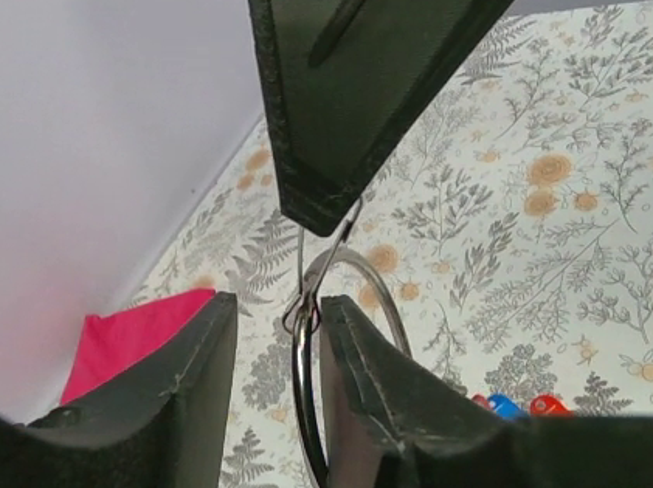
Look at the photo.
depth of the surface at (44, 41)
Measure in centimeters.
Roughly 68.2 cm.
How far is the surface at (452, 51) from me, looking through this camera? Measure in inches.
Looks like 4.6 in.
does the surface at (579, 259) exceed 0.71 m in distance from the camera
Nope
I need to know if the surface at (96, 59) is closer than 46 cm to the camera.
Nope
